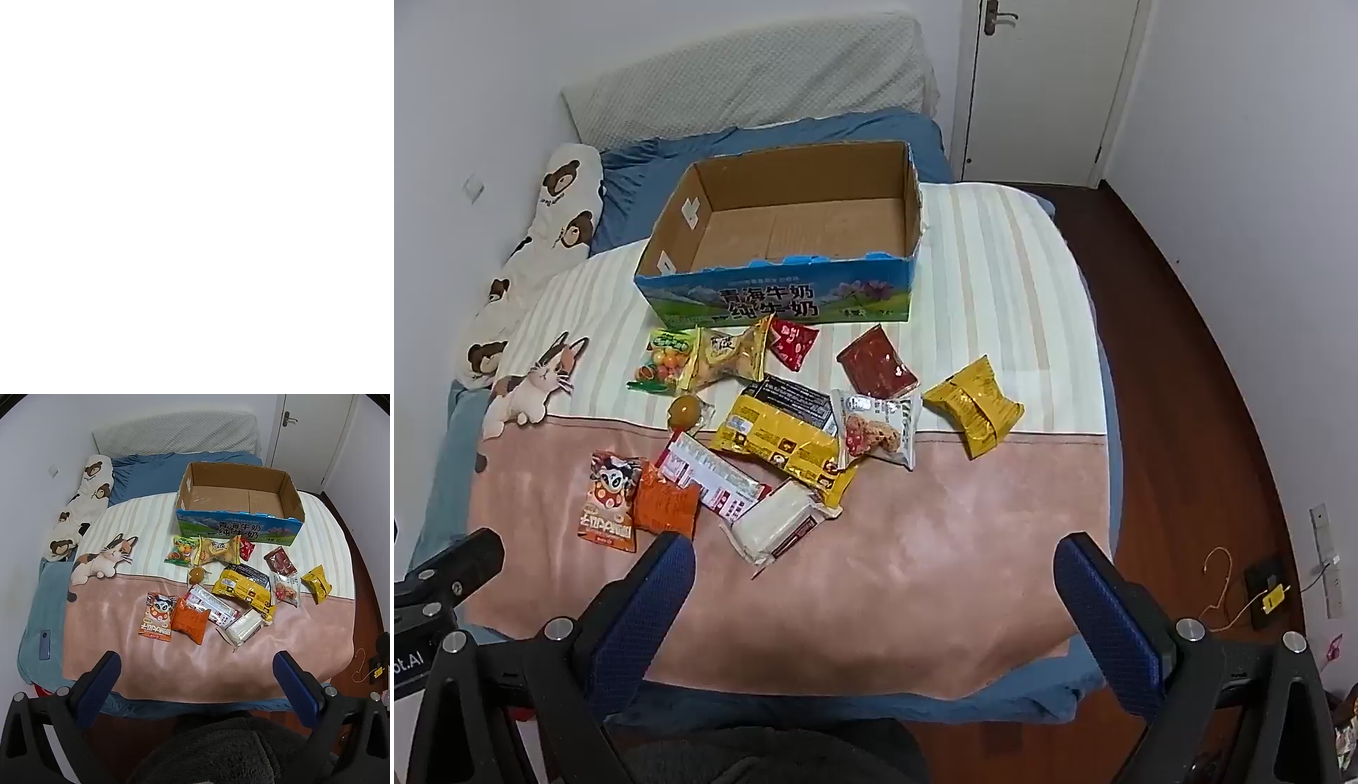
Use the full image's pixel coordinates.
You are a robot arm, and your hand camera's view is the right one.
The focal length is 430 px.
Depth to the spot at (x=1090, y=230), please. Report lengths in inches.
about 68.2 inches
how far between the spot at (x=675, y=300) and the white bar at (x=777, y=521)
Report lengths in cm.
about 28.1 centimeters
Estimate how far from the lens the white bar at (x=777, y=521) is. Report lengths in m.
about 0.398 meters
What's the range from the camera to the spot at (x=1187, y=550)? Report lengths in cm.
about 103.6 centimeters
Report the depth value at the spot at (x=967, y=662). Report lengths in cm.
about 36.8 centimeters
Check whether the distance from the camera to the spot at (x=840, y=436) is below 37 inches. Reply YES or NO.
YES
